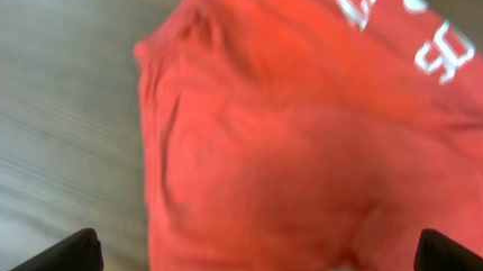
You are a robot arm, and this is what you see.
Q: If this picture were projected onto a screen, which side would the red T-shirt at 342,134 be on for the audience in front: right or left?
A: Right.
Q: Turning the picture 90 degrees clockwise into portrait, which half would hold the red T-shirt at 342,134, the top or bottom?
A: Bottom.
